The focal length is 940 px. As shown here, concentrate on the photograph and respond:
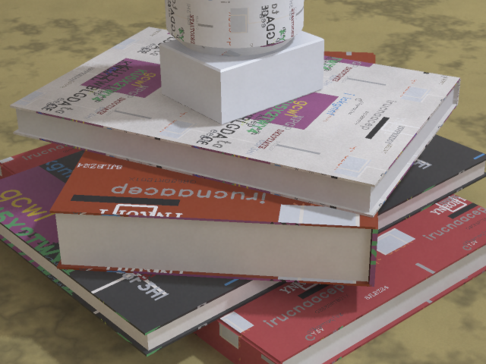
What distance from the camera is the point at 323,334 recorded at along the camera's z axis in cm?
36.3

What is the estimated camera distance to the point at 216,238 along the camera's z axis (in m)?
0.372

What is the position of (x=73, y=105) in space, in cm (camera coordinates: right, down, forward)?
(-7.7, -3.5, 42.8)

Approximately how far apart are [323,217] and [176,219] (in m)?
0.057

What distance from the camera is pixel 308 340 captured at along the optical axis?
36.0cm

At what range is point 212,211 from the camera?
1.214ft

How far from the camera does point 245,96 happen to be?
0.409 m

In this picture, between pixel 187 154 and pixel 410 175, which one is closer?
pixel 187 154

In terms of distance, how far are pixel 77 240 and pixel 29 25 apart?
1.313 feet

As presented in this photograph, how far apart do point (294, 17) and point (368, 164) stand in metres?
0.079

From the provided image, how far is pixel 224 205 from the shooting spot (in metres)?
0.375

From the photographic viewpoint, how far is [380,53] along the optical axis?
2.215ft

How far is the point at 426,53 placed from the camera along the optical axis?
67.4cm

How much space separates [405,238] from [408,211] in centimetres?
2.1

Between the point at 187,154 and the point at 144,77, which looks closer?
the point at 187,154

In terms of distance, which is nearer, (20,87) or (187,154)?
(187,154)

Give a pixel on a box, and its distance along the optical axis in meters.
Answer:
[241, 77], 0.403 meters

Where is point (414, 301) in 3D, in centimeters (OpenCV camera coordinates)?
(7.3, 5.1, 40.1)
